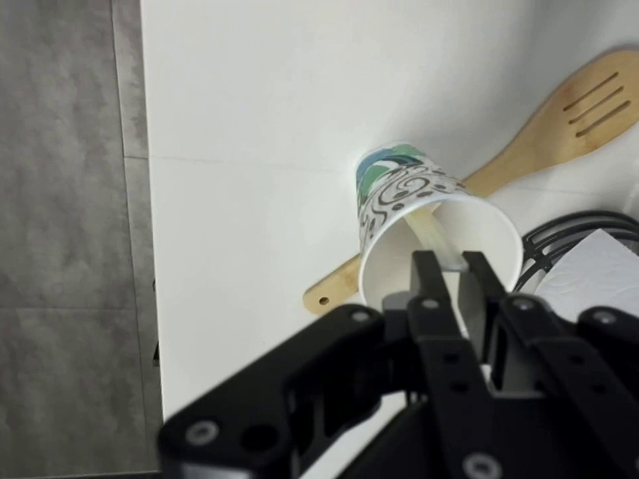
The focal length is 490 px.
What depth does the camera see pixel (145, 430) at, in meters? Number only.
1.661

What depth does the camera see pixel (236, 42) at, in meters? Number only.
0.286

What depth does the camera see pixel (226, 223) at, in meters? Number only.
0.347

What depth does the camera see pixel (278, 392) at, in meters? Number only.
0.094

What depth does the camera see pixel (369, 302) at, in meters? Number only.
0.249

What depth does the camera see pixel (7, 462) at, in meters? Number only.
1.658

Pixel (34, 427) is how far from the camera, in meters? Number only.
1.594

